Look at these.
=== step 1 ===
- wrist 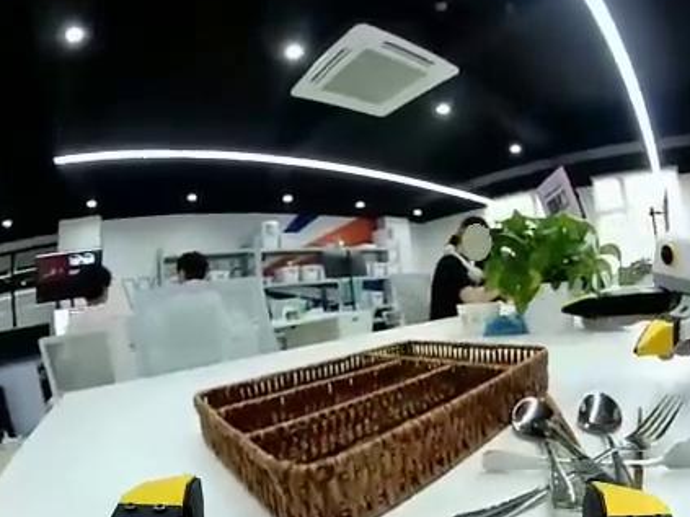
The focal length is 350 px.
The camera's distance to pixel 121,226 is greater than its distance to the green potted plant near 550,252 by 3064 millimetres.
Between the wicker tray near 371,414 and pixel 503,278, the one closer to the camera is the wicker tray near 371,414.
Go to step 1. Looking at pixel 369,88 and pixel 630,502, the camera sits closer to pixel 630,502.
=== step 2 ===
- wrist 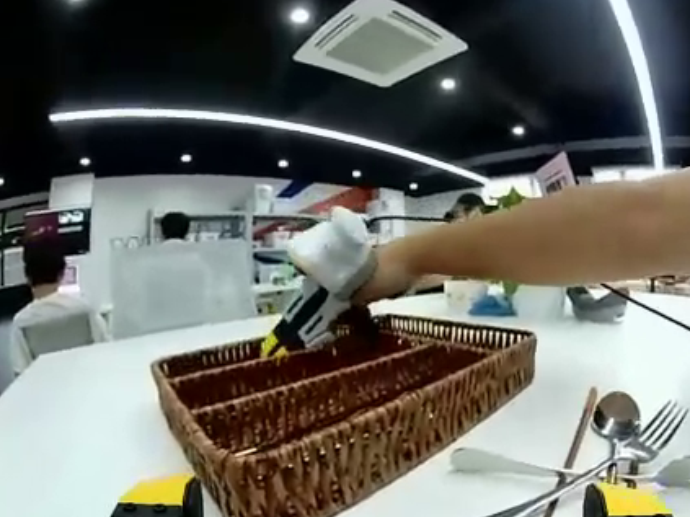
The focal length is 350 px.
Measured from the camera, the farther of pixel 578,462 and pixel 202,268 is pixel 202,268.
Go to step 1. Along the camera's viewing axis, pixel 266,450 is 214 millimetres out.
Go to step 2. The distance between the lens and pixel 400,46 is 1931 millimetres.
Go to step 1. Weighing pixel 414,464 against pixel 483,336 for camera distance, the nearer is pixel 414,464.
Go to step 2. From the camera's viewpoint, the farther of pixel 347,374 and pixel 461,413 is pixel 347,374.
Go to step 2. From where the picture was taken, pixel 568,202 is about 249 millimetres away.
